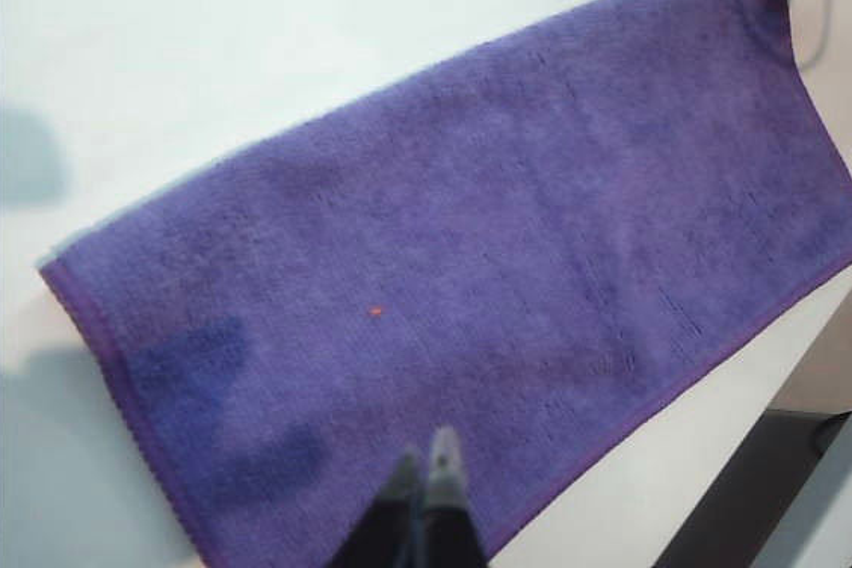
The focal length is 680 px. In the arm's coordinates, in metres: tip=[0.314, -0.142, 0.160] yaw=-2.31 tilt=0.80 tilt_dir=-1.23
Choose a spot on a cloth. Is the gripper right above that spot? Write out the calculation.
Cloth: at (478, 250)
Where the gripper would land: (279, 402)
Error right in the image ≈ 0.060 m
Error up in the image ≈ 0.048 m
Image right, in the arm's axes = (cos(yaw), sin(yaw)) = (cos(-2.31), sin(-2.31)) = (-0.674, -0.739)
Image up, in the arm's axes = (-sin(yaw), cos(yaw)) = (0.739, -0.674)
Move = error right · image right + error up · image up = 0.060 · (-0.674, -0.739) + 0.048 · (0.739, -0.674) = (-0.005, -0.077) m
Target = tip + move = (0.314, -0.142) + (-0.005, -0.077) = (0.309, -0.219) m
Length of the move = √((-0.005)² + (-0.077)²) = 0.077 m
Lined up (within 0.02 m)? 0.077 ≥ 0.02, so no
